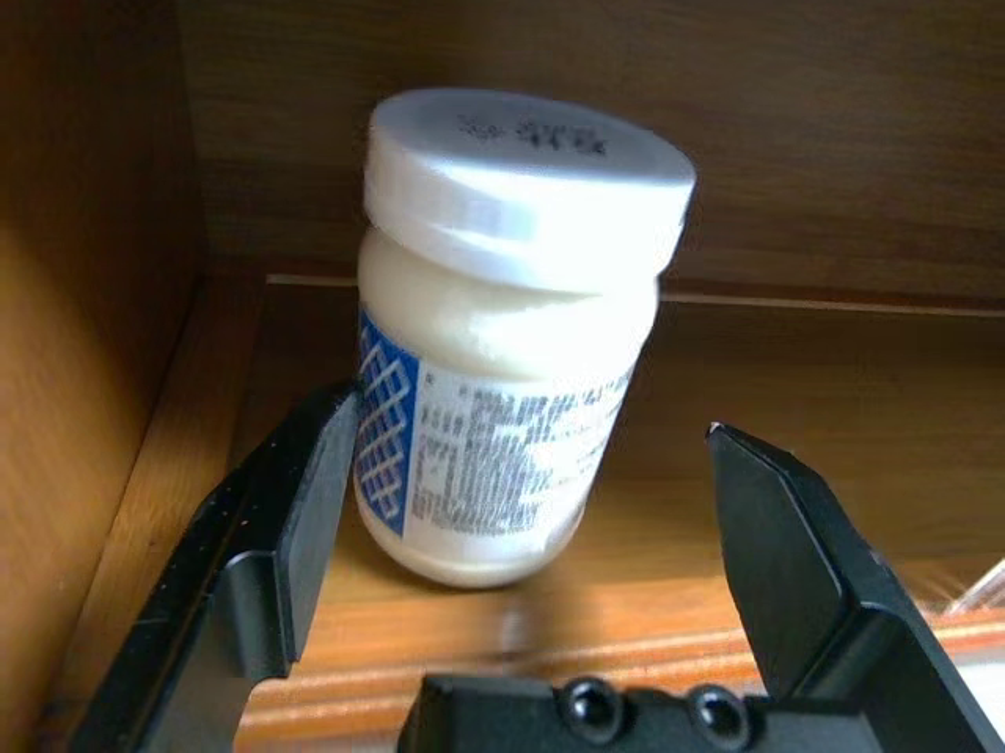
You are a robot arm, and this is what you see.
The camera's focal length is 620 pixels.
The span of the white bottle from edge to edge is five centimetres.
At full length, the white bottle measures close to ten centimetres.
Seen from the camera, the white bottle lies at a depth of nine centimetres.
